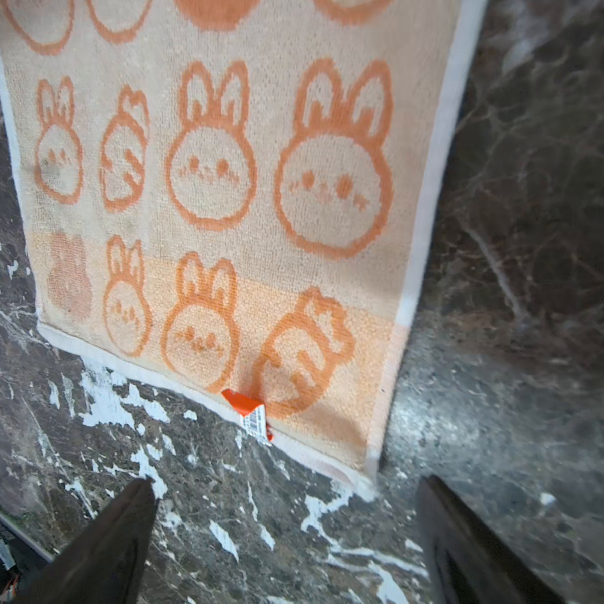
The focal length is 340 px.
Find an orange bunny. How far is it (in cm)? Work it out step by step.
Pixel: (199, 341)
Opposite edges: (192, 379), (218, 261)
Apparent size = sqrt((218 - 192)^2 + (379 - 261)^2) = 121 px
Actual size ≈ 6.4 cm
Depth = focal length * actual size / apparent size = 340 * 6.4 / 121 = 18.0 cm
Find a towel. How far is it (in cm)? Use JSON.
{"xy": [229, 137], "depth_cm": 14.9}
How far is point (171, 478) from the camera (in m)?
0.23
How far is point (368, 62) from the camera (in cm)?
12.0
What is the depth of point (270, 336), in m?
0.16
